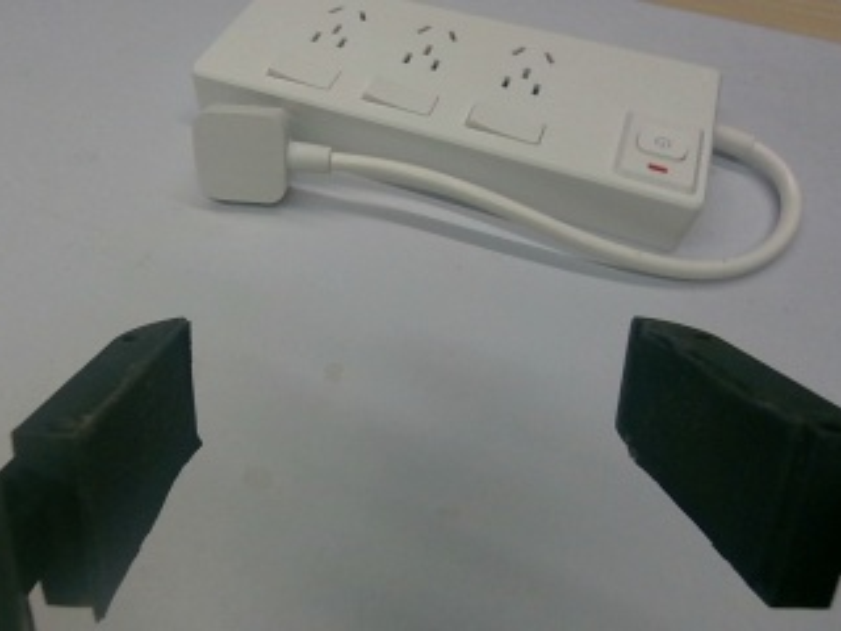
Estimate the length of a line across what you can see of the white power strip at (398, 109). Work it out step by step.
Actual span ~ 21.2 cm
Endpoints: (196, 87), (710, 145)
Apparent span = sqrt((710 - 196)**2 + (145 - 87)**2) = 517 px
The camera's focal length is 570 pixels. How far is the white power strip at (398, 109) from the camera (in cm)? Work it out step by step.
Distance from the camera = focal length * actual span / apparent span = 570 * 21.2 / 517 = 23.4 cm
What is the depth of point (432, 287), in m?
0.212
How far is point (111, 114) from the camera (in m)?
0.269
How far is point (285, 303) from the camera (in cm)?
20.9
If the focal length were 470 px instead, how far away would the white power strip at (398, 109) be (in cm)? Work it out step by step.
Distance from the camera = focal length * actual span / apparent span = 470 * 21.2 / 517 = 19.3 cm
